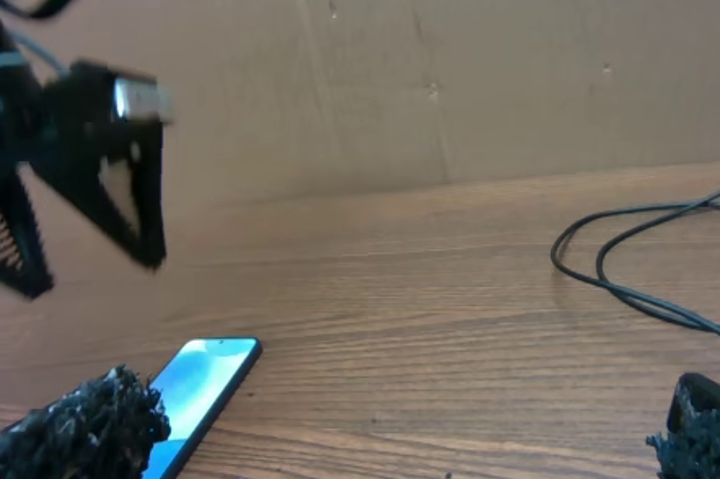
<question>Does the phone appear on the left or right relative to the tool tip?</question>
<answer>left</answer>
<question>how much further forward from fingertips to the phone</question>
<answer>23.7 cm</answer>
